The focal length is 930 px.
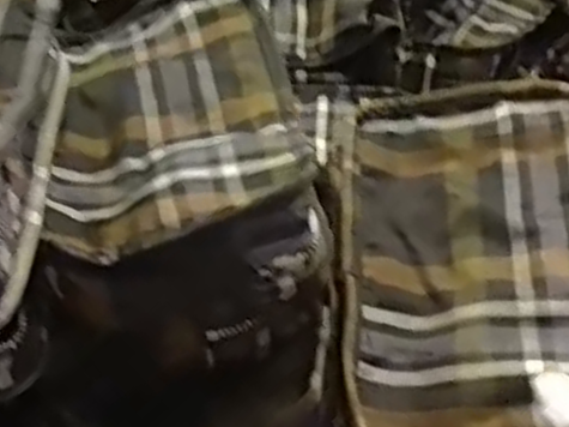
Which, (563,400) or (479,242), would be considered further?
(479,242)

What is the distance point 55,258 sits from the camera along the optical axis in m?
0.35

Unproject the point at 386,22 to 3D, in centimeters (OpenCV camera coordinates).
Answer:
(6.5, -12.5, 61.9)

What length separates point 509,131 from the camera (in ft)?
1.51

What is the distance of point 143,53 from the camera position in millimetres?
463

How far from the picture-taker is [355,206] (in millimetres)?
437

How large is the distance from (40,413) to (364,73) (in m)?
0.34

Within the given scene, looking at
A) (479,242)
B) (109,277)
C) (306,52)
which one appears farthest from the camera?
(306,52)

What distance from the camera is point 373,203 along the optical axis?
1.466ft

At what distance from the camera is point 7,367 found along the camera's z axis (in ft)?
1.14

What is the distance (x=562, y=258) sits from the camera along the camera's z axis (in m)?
0.41

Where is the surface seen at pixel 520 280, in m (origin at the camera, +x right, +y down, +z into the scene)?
(0.098, 0.028, 0.409)

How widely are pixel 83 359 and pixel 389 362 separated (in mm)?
130

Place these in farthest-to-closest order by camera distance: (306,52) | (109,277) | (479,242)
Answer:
(306,52)
(479,242)
(109,277)

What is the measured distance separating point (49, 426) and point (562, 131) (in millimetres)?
270

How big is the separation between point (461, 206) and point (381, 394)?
100 millimetres

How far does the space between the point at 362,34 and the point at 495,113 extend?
17.3cm

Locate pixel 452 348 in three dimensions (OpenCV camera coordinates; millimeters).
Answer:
(68, 56, 401)

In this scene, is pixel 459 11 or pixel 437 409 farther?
pixel 459 11

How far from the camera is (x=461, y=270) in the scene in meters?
0.42

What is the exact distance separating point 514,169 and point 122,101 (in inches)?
7.27

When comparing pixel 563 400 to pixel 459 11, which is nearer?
pixel 563 400

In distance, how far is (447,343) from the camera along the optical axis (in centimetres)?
40.3
